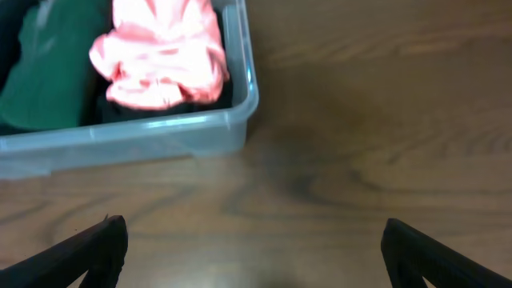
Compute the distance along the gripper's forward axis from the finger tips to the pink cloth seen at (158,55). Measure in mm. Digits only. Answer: 186
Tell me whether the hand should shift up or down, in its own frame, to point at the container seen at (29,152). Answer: down
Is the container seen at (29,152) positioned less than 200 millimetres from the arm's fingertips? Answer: Nope.
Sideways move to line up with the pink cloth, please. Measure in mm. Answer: left: 92
